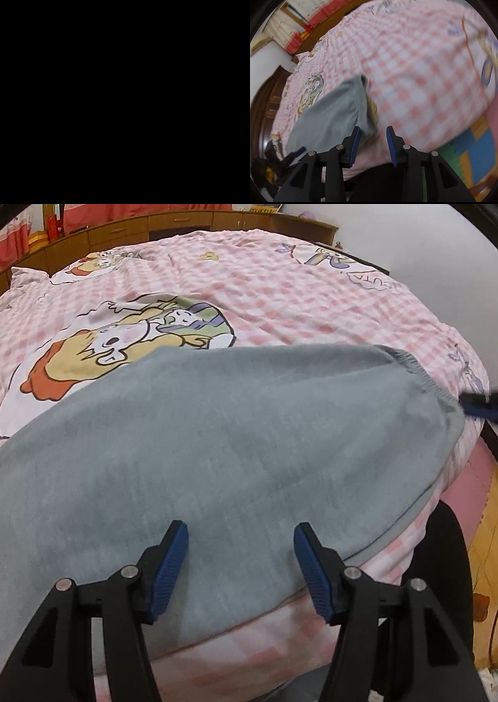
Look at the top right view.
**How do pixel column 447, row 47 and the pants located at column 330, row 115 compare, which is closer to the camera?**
pixel column 447, row 47

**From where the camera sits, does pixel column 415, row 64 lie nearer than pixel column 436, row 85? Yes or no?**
no

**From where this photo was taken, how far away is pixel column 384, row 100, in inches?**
6.5in

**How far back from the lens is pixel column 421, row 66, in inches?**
5.4in

